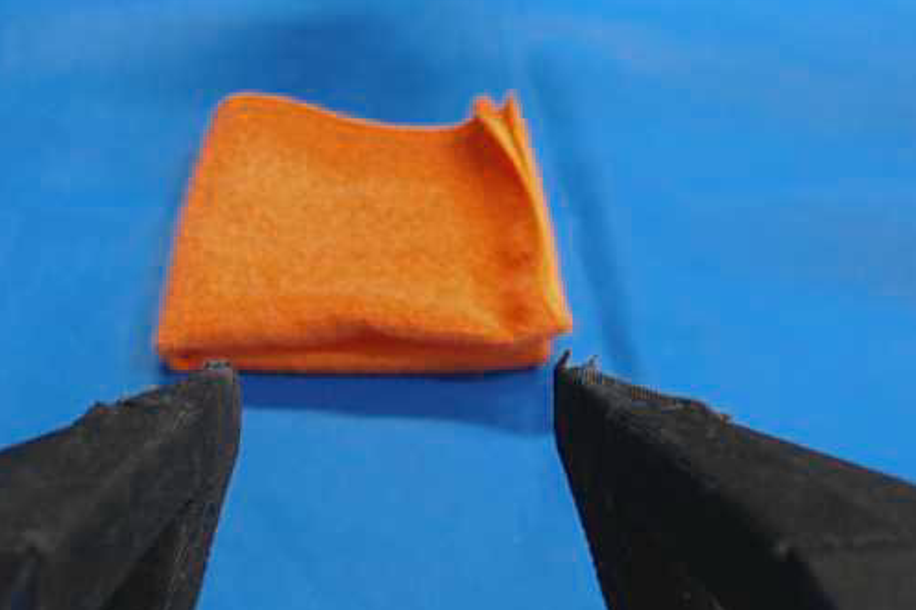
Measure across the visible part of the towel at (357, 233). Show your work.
True size ≈ 14.5 cm
Opposite edges: (177, 231), (552, 236)
Size in pixels = √((552 − 177)² + (236 − 231)²) = 375 px
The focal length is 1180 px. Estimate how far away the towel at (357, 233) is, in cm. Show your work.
Distance from the camera = focal length × true size / size in pixels = 1180 × 14.5 / 375 = 45.6 cm
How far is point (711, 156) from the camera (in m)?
0.525
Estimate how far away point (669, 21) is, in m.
0.613
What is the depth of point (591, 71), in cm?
57.5
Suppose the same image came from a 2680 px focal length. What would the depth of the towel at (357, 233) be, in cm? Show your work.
Distance from the camera = focal length × true size / size in pixels = 2680 × 14.5 / 375 = 103.6 cm
